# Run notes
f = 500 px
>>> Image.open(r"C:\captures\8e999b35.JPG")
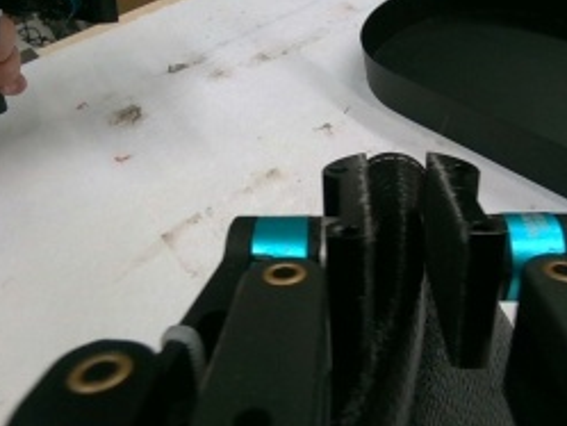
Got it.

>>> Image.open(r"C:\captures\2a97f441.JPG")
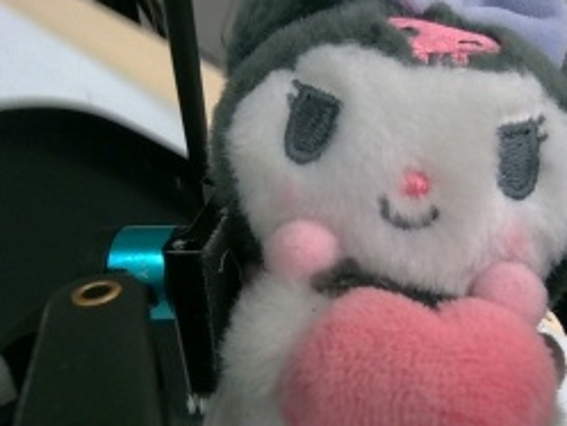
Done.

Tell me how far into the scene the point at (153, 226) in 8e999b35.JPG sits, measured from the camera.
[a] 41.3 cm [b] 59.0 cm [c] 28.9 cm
c

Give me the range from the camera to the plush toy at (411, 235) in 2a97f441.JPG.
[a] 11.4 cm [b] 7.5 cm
b

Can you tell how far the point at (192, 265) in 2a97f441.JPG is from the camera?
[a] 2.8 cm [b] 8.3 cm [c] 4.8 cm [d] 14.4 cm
b

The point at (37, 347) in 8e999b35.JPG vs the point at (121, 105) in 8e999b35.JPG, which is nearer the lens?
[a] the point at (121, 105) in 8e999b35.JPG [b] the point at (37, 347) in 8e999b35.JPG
b

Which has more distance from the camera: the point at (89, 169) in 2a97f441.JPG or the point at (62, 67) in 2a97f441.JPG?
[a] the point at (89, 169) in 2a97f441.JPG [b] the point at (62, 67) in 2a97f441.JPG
b

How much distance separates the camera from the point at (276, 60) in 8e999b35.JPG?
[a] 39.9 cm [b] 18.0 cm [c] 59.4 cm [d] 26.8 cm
a

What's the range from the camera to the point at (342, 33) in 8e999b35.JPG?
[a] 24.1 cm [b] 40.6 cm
b

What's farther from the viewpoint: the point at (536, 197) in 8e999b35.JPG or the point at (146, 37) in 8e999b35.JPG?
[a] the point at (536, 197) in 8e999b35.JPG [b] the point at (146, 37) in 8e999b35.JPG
b

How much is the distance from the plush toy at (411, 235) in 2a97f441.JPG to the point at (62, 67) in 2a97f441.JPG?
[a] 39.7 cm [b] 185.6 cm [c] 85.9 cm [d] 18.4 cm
a

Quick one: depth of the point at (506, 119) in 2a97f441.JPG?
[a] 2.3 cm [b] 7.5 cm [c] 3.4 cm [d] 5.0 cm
b

